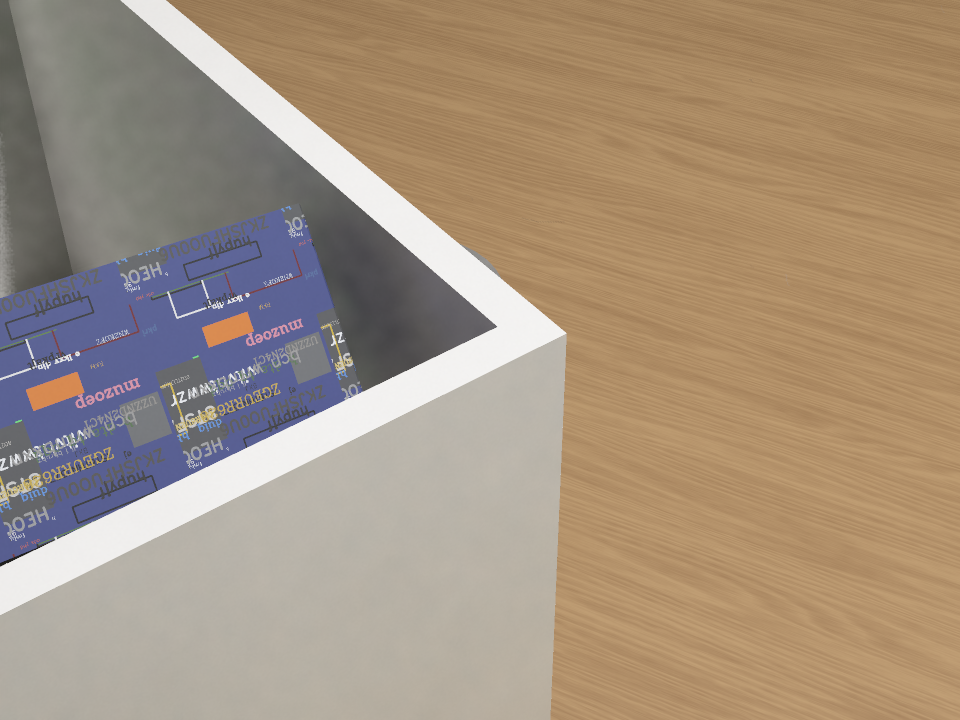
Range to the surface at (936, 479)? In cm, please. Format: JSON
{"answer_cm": 68}
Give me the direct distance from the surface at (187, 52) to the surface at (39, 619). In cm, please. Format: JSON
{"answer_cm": 25}
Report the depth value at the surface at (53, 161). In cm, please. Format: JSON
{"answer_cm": 73}
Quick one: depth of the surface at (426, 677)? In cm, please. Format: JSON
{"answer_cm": 47}
